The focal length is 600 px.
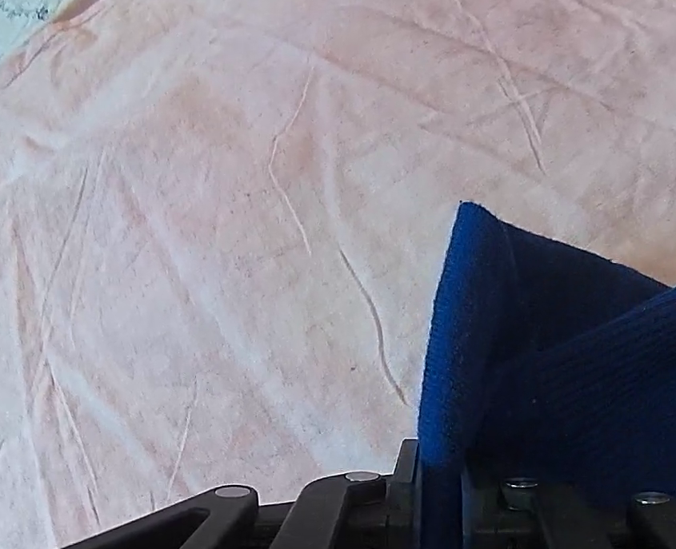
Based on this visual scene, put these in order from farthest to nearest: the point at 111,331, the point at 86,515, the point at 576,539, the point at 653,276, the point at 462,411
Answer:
the point at 111,331 > the point at 86,515 > the point at 653,276 > the point at 462,411 > the point at 576,539

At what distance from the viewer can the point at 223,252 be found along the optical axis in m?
0.263

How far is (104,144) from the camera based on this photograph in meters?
0.330

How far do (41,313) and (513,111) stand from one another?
257 millimetres

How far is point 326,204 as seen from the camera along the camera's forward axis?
0.848 ft

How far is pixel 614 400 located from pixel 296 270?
0.454ft

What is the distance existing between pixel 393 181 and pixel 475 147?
38 millimetres

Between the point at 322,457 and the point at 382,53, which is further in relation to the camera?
the point at 382,53

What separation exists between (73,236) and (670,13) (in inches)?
13.17

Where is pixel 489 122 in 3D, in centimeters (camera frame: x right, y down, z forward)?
(6.5, -6.8, 25.1)

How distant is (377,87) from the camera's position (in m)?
0.280

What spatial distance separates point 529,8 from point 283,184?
0.154m

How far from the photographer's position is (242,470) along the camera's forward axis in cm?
21.8

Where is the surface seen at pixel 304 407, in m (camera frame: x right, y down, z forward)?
(-0.013, 0.049, 0.221)

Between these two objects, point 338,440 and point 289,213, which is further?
point 289,213

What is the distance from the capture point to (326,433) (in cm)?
21.4

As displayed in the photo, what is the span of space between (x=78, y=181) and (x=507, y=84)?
0.241 m

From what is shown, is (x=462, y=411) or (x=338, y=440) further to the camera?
(x=338, y=440)

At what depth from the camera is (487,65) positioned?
26.6 cm

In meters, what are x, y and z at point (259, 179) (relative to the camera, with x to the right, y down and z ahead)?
(-0.037, -0.044, 0.276)

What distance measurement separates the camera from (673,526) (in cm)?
6.8

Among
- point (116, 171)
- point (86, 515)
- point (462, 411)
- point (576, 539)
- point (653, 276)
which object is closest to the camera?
point (576, 539)

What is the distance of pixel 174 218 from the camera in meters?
0.283
